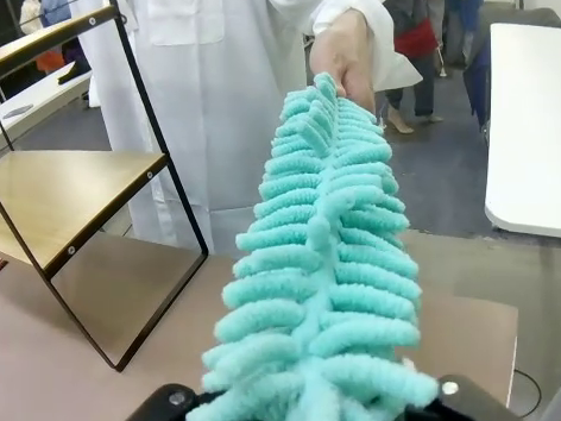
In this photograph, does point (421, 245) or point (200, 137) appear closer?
point (200, 137)

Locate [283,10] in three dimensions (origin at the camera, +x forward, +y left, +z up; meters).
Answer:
(0.557, -0.002, 0.281)

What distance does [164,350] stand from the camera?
457 millimetres

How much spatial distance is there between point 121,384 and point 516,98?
871 millimetres

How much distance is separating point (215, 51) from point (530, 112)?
600mm

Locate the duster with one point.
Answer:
(317, 275)

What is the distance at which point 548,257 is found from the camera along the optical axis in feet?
4.735

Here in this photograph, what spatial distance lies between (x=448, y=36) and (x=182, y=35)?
3027mm

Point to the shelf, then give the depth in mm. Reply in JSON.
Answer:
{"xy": [50, 192], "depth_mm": 476}

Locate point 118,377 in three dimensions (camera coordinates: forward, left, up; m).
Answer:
(0.435, 0.185, -0.187)

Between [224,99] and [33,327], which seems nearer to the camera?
[33,327]

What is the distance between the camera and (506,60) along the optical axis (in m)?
0.973

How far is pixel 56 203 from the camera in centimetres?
44.7

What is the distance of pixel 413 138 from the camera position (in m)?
2.374

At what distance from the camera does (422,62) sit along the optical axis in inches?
87.14

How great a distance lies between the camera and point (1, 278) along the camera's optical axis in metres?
0.633

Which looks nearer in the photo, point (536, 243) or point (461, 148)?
point (536, 243)

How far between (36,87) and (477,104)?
243.7 cm

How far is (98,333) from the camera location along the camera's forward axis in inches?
19.55
